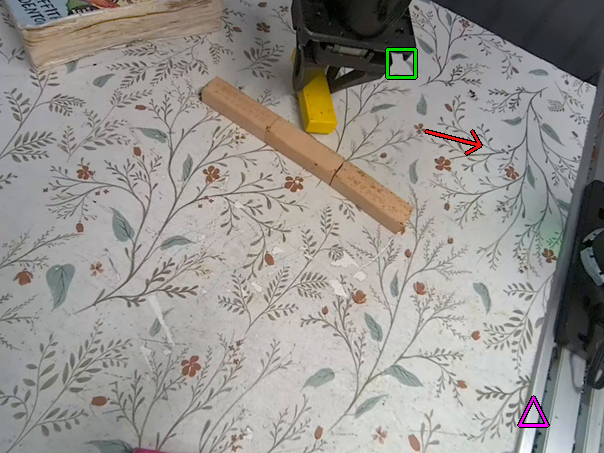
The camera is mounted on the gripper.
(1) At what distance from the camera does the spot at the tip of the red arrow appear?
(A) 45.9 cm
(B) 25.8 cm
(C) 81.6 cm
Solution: (A) 45.9 cm
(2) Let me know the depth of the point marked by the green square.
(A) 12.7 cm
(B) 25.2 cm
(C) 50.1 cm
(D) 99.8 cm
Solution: (C) 50.1 cm
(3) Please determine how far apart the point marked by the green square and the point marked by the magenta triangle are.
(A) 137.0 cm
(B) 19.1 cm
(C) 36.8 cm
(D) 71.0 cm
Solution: (C) 36.8 cm
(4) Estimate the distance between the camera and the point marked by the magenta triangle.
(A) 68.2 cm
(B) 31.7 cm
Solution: (B) 31.7 cm
